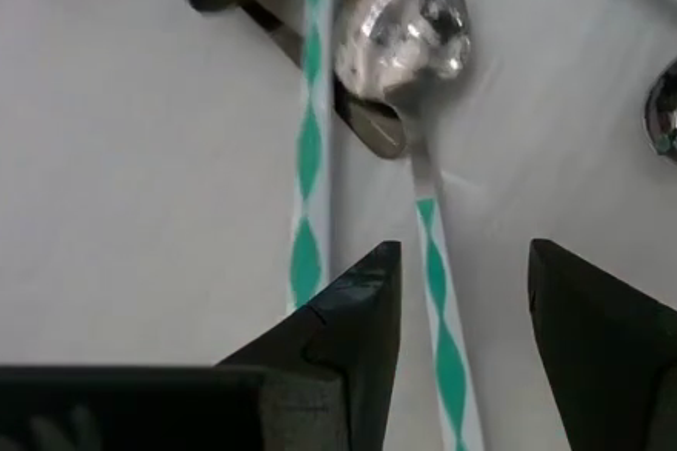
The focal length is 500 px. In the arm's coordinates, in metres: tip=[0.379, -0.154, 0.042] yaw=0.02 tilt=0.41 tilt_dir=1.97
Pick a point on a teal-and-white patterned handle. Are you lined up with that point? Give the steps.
Teal-and-white patterned handle: at (439, 313)
Where the gripper would land: (470, 241)
Offset right in the picture ≈ -0.010 m
Offset up in the picture ≈ -0.024 m
Picture right, in the arm's axes = (cos(yaw), sin(yaw)) = (cos(0.02), sin(0.02)) = (1.000, 0.020)
Picture up, in the arm's axes = (-sin(yaw), cos(yaw)) = (-0.020, 1.000)
Move = offset right × picture right + offset up × picture up = -0.010 × (1.000, 0.020) + (-0.024) × (-0.020, 1.000) = (-0.010, -0.024) m
Target = tip + move = (0.379, -0.154) + (-0.010, -0.024) = (0.369, -0.178) m
Distance to move = √((-0.010)² + (-0.024)²) = 0.026 m
Lined up (within 0.02 m)? 0.026 ≥ 0.02, so no
